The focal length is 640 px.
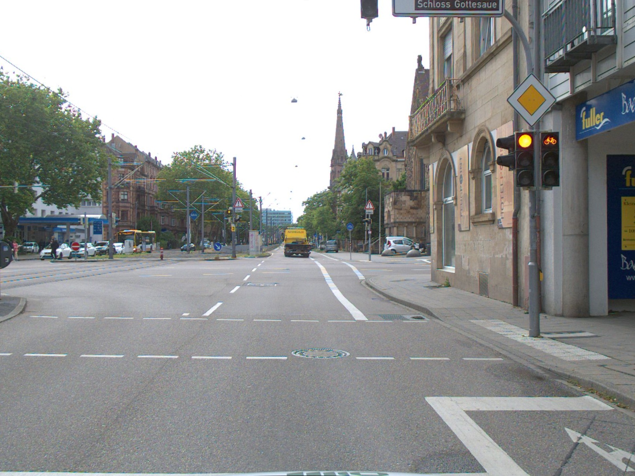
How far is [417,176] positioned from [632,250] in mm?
67207

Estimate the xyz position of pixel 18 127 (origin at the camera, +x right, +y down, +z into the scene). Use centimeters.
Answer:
(-3094, -1084, 6546)

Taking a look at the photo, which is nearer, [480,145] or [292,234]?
[480,145]

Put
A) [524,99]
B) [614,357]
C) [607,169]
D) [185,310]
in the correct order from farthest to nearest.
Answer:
[185,310] > [607,169] > [524,99] > [614,357]

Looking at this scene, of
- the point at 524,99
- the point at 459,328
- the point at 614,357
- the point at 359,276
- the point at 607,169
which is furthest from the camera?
the point at 359,276

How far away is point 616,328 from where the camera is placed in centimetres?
1061

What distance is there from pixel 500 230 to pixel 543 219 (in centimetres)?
208

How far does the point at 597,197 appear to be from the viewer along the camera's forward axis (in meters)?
12.4

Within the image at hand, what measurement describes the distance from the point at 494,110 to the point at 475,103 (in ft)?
4.91

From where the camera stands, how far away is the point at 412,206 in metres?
72.5

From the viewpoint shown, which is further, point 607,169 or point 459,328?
point 607,169

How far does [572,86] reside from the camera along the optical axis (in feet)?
38.2

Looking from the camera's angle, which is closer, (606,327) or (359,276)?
(606,327)

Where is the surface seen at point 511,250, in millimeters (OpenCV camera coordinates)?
(4283, 256, 14269)

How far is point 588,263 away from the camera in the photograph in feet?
40.1

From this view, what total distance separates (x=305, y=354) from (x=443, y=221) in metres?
13.8

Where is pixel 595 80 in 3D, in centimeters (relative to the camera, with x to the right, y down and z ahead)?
(464, -251, 1079)

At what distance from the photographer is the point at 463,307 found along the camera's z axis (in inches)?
536

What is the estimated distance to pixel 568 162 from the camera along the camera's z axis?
12.3 metres

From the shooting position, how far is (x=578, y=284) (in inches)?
481

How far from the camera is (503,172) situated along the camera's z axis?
14637 mm

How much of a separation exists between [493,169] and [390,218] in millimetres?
62549

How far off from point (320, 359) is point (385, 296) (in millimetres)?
11142
